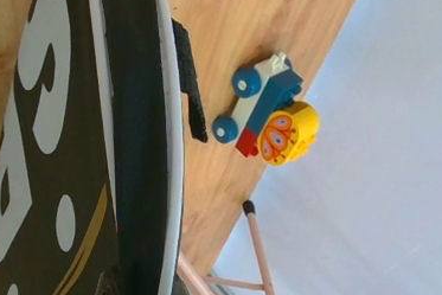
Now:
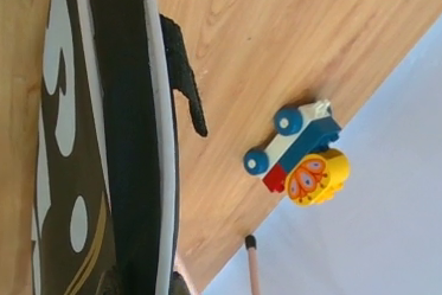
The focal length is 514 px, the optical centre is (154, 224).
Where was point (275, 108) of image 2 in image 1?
[230, 71]
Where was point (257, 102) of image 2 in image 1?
[207, 70]
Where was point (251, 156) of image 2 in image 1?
[219, 125]
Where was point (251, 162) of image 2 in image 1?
[220, 131]
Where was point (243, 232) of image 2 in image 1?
[239, 199]
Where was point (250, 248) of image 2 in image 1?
[249, 213]
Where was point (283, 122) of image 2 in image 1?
[241, 84]
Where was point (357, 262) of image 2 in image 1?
[356, 209]
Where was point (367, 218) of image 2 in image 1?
[358, 163]
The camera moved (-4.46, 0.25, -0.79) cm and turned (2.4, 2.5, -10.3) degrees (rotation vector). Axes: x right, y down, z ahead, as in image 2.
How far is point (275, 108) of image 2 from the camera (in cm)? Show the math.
Same point in image 1: (230, 71)
Lens distortion: small
With the camera's turn undone = (230, 71) rotated by (-2.4, -2.5, 10.3) degrees = (230, 109)
Parallax in x = 230 - 275 = -45 px
Pixels from centre = 230 - 154 = 76 px
Depth = (focal length × move right - pixels from centre × move ahead) / parallax = (514 × (-4.46) - 76 × (-0.79)) / (-45) = (-2292.44 - (-60.04)) / (-45) = -2232.4 / (-45) = 49.6 cm
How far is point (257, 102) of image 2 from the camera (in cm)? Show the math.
Same point in image 1: (207, 70)
Lens distortion: small
With the camera's turn undone = (207, 70) rotated by (-2.4, -2.5, 10.3) degrees = (208, 103)
Parallax in x = 208 - 257 = -49 px
Pixels from centre = 208 - 154 = 54 px
Depth = (focal length × move right - pixels from centre × move ahead) / parallax = (514 × (-4.46) - 54 × (-0.79)) / (-49) = (-2292.44 - (-42.66)) / (-49) = -2249.78 / (-49) = 45.9 cm
